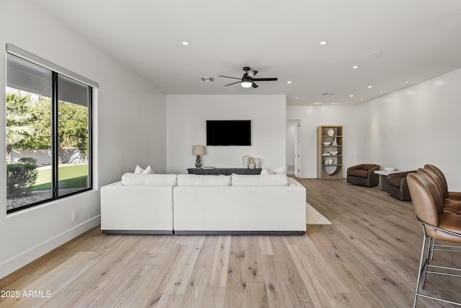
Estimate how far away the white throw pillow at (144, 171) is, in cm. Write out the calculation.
Opposite edges: (134, 172), (154, 172)
Actual span ≈ 32.3 cm
Apparent span = 154 - 134 = 20 px
Focal length ≈ 220 px
Depth = focal length * actual span / apparent span = 220 * 32.3 / 20 = 355.3 cm
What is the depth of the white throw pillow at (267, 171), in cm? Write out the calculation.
Opposite edges: (260, 173), (275, 173)
Actual span ≈ 22.1 cm
Apparent span = 275 - 260 = 15 px
Depth = focal length * actual span / apparent span = 220 * 22.1 / 15 = 324.1 cm
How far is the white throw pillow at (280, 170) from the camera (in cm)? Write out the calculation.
Opposite edges: (272, 170), (286, 170)
Actual span ≈ 21.1 cm
Apparent span = 286 - 272 = 14 px
Depth = focal length * actual span / apparent span = 220 * 21.1 / 14 = 331.6 cm
